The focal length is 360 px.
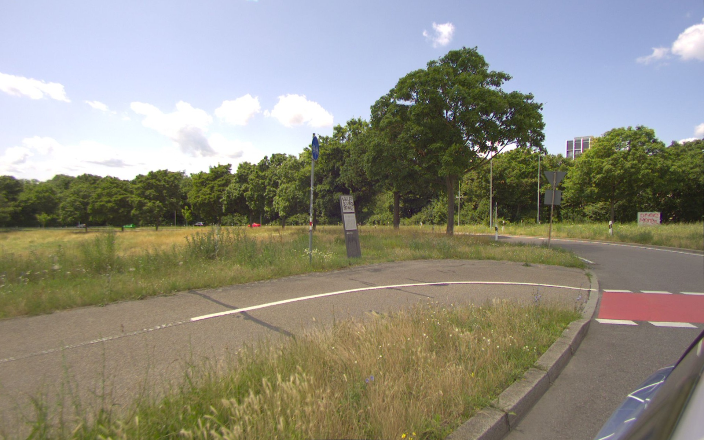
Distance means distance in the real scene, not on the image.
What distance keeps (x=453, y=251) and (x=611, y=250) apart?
9.77 meters

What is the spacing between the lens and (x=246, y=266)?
27.4ft

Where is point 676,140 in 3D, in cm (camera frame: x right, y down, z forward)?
(4726, -1038, 5222)

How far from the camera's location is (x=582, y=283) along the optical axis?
8492 millimetres

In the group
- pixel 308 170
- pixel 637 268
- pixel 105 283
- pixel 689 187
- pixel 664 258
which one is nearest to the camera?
pixel 105 283

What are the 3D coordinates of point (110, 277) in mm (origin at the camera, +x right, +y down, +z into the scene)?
(-4440, 1106, 6839)

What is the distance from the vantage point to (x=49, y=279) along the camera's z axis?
22.3ft

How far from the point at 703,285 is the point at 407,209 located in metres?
64.9

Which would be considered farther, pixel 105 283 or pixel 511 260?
pixel 511 260

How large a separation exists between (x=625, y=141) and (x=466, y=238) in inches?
1612

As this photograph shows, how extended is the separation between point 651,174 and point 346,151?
35.9 meters

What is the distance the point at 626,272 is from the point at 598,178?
42.7m

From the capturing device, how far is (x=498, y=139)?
19.3 meters

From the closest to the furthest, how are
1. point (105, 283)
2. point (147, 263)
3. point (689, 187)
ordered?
point (105, 283), point (147, 263), point (689, 187)

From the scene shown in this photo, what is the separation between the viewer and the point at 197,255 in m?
9.53

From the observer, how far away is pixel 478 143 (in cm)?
2298

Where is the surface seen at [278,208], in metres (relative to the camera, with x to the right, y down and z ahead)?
(-9.72, -1.02, 51.70)

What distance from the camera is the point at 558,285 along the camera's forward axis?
8133 millimetres

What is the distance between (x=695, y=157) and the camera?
43.4 meters

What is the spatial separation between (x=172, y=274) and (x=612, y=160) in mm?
52212

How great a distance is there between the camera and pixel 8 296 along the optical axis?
515 cm

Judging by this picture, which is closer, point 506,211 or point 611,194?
point 611,194

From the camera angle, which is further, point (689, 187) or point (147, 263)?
point (689, 187)
